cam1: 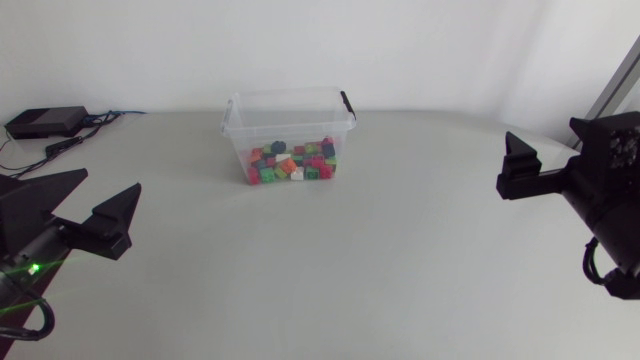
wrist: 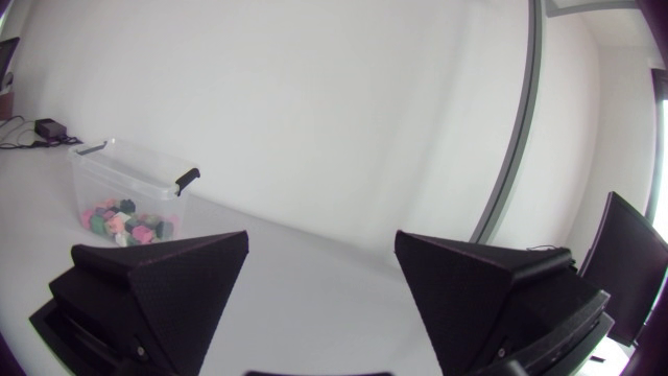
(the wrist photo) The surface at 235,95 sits 66.2 cm from the camera.
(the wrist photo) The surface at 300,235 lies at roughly 72.9 cm from the camera.
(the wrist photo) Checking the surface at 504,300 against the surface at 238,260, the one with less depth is the surface at 504,300.
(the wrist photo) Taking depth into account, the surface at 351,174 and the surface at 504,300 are 71.0 cm apart.
